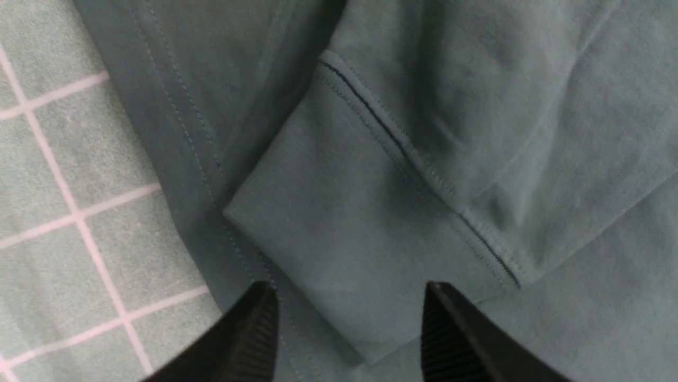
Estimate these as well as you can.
Input: How far is the sleeve cuff at column 339, row 227 from where the picture was taken, in millimetres?
Output: Close to 156 mm.
Input: How far is the spot at column 222, row 258 from me, looking through this camera, in millimetres?
Output: It's 162 mm away.
Input: Estimate how far from the lens the spot at column 288, row 327 is. I need it in millimetres.
Output: Roughly 166 mm from the viewpoint.
Input: Please compute the straight-line distance between the sleeve cuff at column 339, row 227 and the spot at column 222, row 258. I need it in millimetres.
Output: Close to 41 mm.
Input: Find the distance between the spot at column 574, row 34 and the camera. I need it in millimetres.
Output: Looks like 152 mm.
Input: Depth of the spot at column 264, row 144 from the viewer, in millimetres?
Output: It's roughly 157 mm from the lens.
Input: Where along the depth axis is the spot at column 621, row 112, counting from the camera, in millimetres?
Output: I'd estimate 155 mm.
Input: Using depth, how far is the spot at column 264, row 144 from the spot at column 574, row 34, in millimetres?
Output: Just about 105 mm.
